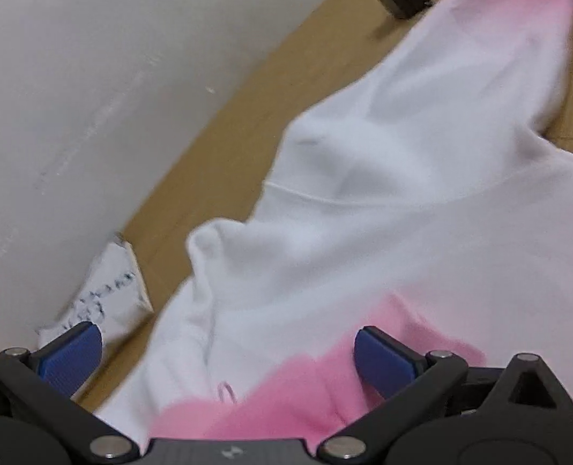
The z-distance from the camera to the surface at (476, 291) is 0.17 metres.
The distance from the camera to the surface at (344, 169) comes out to 0.29 metres.
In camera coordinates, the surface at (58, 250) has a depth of 0.62 metres.
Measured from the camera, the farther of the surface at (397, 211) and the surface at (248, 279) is the surface at (248, 279).
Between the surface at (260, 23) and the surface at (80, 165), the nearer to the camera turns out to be the surface at (80, 165).
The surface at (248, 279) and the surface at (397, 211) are 0.12 metres apart.
